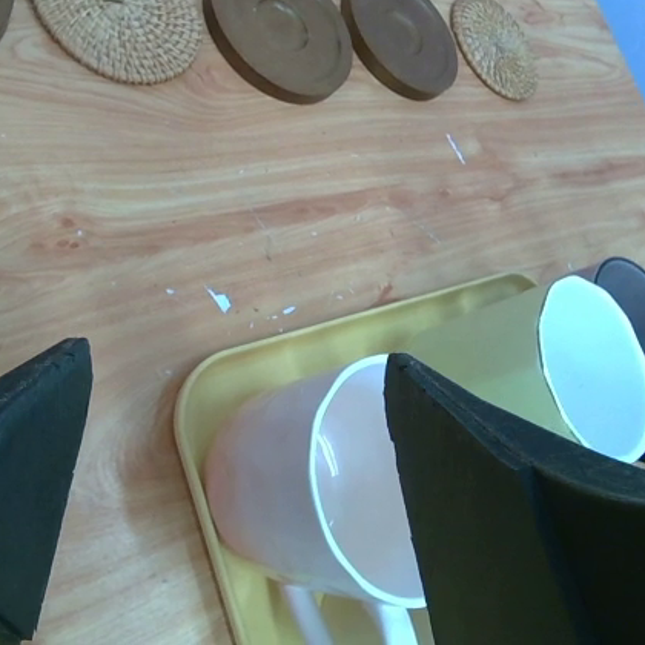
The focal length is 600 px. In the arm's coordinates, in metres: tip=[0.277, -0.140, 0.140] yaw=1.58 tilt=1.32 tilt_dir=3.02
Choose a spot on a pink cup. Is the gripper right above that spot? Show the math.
Pink cup: pixel (277, 476)
Spot straight below the gripper: (90, 432)
Error right in the picture ≈ 0.051 m
Error up in the picture ≈ -0.019 m
Picture right, in the arm's axes = (cos(yaw), sin(yaw)) = (cos(1.58), sin(1.58)) = (-0.009, 1.000)
Picture up, in the arm's axes = (-sin(yaw), cos(yaw)) = (-1.000, -0.009)
Move = error right × picture right + error up × picture up = 0.051 × (-0.009, 1.000) + (-0.019) × (-1.000, -0.009) = (0.019, 0.051) m
New position = tip + move = (0.277, -0.140) + (0.019, 0.051) = (0.296, -0.089) m
Length of the move = √(0.019² + 0.051²) = 0.054 m
Lined up (within 0.02 m)? 0.054 ≥ 0.02, so no
